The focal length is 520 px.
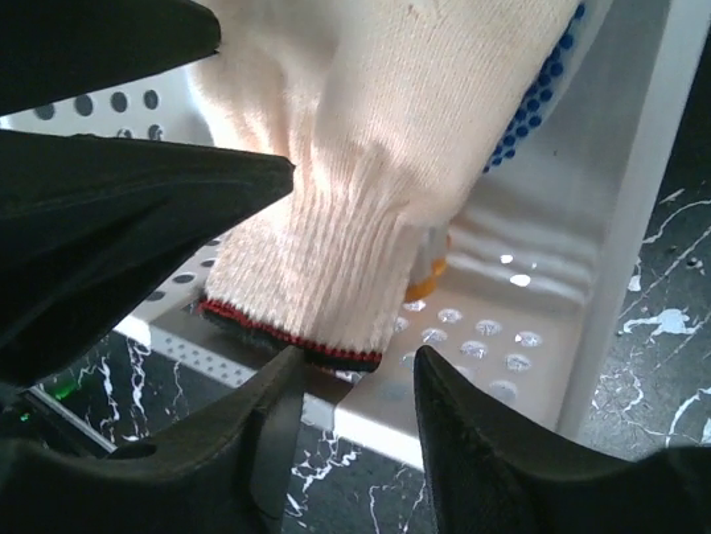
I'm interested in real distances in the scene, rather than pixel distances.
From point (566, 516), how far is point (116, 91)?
0.758 feet

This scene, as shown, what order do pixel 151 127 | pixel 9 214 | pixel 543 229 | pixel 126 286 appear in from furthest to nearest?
pixel 151 127 > pixel 543 229 > pixel 126 286 > pixel 9 214

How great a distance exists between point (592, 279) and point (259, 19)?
0.13m

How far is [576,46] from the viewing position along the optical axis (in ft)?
0.49

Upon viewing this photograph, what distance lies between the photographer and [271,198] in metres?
0.13

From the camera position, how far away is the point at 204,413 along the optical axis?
0.303ft

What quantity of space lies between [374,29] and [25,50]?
84 millimetres

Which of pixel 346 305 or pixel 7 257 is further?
pixel 346 305

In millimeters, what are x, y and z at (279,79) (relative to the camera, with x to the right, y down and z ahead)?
(-22, -54, 152)

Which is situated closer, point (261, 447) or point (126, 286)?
point (261, 447)

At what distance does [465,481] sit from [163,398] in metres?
0.32

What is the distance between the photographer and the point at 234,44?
0.497ft

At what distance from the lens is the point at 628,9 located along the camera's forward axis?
149 mm

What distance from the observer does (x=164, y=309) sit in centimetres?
18.8

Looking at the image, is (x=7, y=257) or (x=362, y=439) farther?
(x=362, y=439)

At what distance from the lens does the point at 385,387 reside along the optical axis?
0.15 metres

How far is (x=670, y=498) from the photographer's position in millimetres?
32

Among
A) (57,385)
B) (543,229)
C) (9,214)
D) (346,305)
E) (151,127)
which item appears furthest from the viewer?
(57,385)

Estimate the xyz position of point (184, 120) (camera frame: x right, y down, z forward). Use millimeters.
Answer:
(-81, -69, 250)

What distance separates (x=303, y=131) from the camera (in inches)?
5.91

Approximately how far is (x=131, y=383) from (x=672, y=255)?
34.7 cm

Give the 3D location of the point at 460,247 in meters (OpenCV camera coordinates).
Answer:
(0.041, -0.007, 0.201)

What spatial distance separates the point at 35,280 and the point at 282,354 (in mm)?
56
